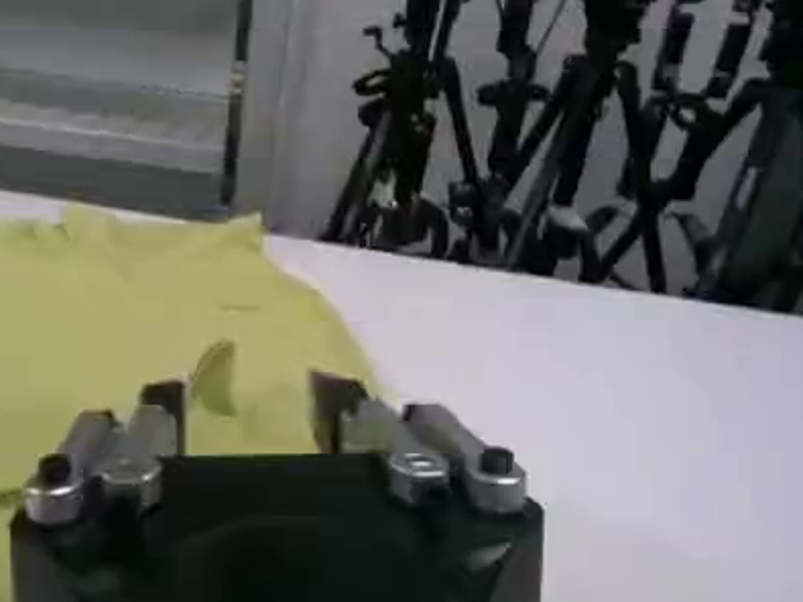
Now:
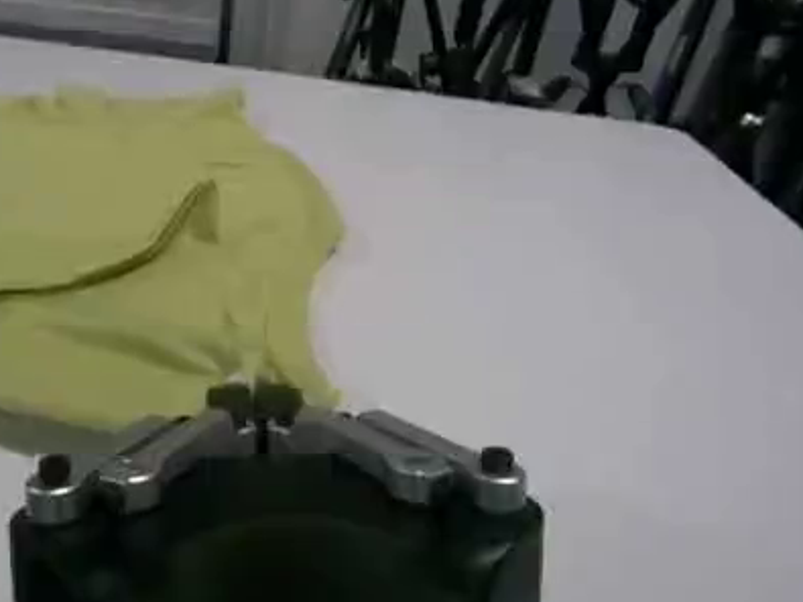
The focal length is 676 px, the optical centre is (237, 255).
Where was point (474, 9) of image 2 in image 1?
[510, 134]
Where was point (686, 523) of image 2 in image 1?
out of view
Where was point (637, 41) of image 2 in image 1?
[687, 167]
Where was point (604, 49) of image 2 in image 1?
[654, 176]
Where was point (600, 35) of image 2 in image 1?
[649, 162]
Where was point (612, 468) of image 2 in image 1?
out of view
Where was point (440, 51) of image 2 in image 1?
[472, 180]
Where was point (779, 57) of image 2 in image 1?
out of view
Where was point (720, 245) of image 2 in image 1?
out of view
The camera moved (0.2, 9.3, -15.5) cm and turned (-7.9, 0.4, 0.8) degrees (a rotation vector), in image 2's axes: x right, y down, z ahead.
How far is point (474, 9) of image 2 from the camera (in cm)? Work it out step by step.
Match in image 1: (510, 134)
Lens distortion: small
With the camera's turn undone = (510, 134) rotated by (7.9, -0.4, -0.8) degrees = (512, 31)
Parallax in x = 512 - 474 = 38 px
Pixels from centre = 512 - 237 = 275 px
Depth = (focal length * move right - pixels from centre * move ahead) / parallax = (676 * 0.2 - 275 * (-15.5)) / 38 = (135.2 - (-4262.5)) / 38 = 4397.7 / 38 = 115.7 cm
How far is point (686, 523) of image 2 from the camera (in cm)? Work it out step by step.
Match in image 1: out of view, so can't triangulate
Estimated depth ~ 23.1 cm
